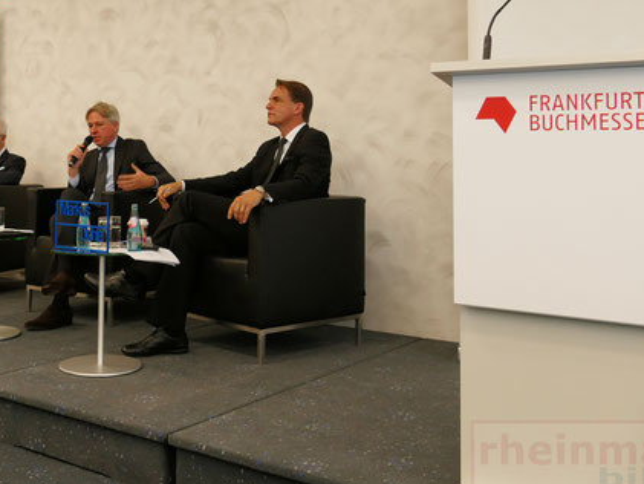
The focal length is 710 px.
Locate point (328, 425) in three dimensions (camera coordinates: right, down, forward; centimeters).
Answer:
(2, 58, 224)

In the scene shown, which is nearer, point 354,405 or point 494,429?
point 494,429

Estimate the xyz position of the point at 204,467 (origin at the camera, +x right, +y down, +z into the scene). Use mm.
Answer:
(-339, 649, 2022)

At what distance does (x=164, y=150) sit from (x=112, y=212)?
1.04 m

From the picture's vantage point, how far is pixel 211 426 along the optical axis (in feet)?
7.09

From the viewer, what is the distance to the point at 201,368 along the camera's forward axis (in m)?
2.89

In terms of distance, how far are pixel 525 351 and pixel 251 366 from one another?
157cm

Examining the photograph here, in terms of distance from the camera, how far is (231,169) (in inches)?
170

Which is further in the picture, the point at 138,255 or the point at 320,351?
the point at 320,351

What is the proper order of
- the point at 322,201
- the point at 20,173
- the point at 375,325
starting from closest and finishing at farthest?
the point at 322,201 → the point at 375,325 → the point at 20,173

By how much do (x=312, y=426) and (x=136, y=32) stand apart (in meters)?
3.39

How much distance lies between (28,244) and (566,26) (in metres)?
2.99

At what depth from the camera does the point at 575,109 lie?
60.3 inches

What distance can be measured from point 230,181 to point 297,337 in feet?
2.91

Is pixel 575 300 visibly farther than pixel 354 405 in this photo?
No

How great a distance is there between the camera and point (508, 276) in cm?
161

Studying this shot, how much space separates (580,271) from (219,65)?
10.6ft

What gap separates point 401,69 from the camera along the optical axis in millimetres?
3710

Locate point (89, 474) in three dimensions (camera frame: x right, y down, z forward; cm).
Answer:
(-73, 73, 219)

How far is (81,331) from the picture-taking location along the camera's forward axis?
3.55 m

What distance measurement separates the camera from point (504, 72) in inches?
62.8

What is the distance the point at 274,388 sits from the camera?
264 centimetres

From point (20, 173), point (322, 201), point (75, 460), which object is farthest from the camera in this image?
point (20, 173)
